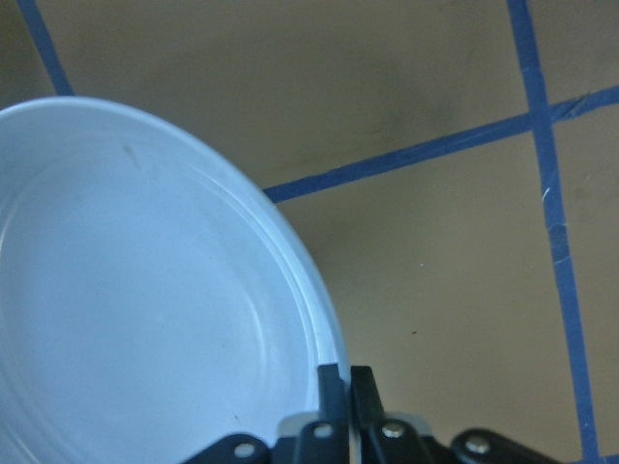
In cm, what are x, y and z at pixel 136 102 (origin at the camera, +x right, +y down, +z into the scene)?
(-9.8, -7.2, 25.1)

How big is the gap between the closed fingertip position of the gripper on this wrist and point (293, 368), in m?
0.028

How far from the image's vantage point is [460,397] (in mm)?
294

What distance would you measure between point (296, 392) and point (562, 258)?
176mm

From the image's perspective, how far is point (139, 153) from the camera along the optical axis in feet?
0.543

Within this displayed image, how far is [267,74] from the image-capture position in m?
0.241

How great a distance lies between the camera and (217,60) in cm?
24.1

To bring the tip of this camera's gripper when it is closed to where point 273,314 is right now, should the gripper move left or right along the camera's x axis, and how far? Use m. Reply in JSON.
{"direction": "left", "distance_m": 0.027}

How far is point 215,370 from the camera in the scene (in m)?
0.191

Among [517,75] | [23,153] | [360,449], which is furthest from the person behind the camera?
[517,75]

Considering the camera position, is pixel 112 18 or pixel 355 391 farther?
pixel 112 18

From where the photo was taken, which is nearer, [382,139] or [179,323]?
[179,323]

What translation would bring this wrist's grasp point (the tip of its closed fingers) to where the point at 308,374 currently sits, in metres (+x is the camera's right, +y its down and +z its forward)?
(-0.013, -0.001, 0.018)

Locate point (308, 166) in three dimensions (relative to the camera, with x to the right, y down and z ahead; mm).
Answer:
(-2, -37, 255)

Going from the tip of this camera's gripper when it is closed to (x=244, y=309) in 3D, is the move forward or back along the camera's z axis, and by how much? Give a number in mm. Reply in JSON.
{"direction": "forward", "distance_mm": 23}

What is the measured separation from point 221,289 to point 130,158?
0.062 meters

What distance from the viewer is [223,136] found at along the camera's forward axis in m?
0.253

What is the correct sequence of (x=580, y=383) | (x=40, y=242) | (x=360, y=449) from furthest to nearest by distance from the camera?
(x=580, y=383) > (x=40, y=242) > (x=360, y=449)

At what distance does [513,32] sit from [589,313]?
169 mm

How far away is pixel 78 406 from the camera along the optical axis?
0.201 metres

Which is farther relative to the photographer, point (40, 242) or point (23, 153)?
point (40, 242)

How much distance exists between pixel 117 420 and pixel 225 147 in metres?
0.148

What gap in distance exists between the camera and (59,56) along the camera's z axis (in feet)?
0.809

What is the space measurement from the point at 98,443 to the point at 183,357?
5.9 centimetres

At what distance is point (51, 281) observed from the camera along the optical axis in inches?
7.51

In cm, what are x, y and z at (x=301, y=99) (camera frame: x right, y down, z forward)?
(-0.6, -7.2, 24.4)

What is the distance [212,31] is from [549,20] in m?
0.171
